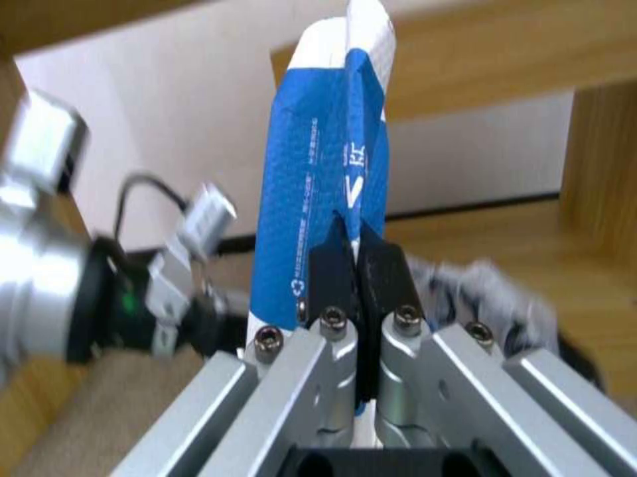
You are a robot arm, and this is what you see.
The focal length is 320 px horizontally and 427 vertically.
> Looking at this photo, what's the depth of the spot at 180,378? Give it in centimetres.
69.4 centimetres, roughly.
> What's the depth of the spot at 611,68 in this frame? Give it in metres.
0.335 metres or so.
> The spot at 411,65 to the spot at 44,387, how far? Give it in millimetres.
About 815 millimetres apart.
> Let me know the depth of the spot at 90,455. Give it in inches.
23.1 inches, roughly.
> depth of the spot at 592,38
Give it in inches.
Somewhere near 12.9 inches.
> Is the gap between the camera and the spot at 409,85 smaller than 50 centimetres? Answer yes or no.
yes
